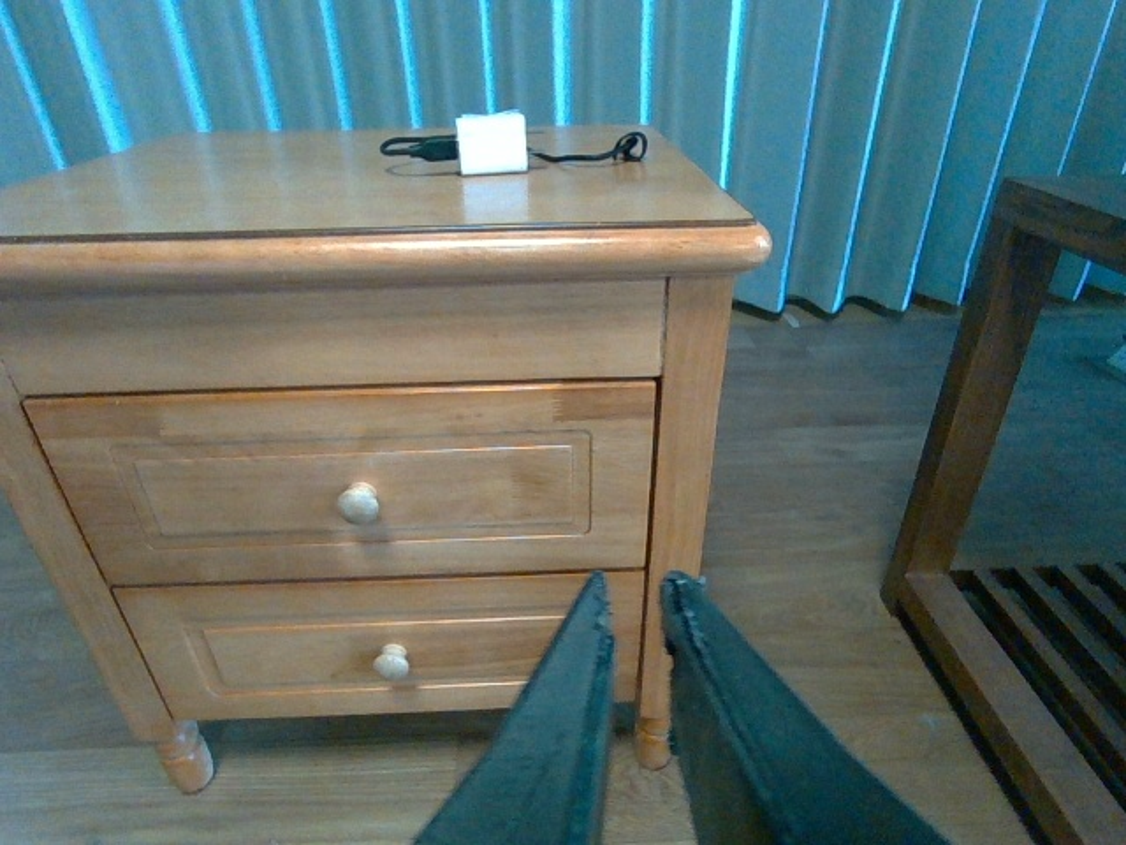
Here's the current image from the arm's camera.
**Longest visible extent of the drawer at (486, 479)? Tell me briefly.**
About 14.4 inches.

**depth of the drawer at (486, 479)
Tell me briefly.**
Maybe 17.5 inches.

